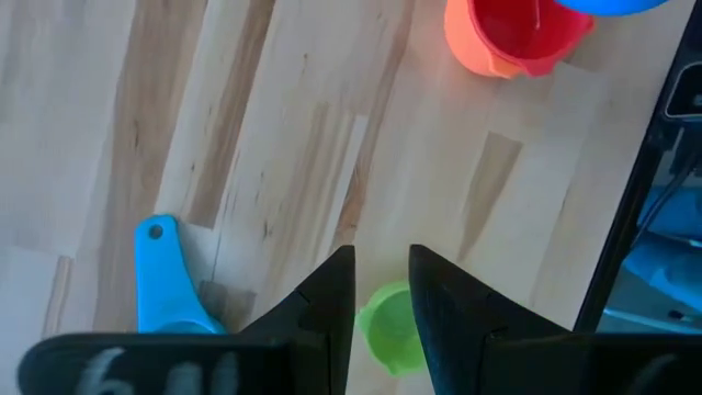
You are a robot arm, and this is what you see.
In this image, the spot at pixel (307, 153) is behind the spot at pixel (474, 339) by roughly 203mm.
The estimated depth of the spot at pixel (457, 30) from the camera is 243mm.
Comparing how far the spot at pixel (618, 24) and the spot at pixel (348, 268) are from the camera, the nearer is the spot at pixel (348, 268).
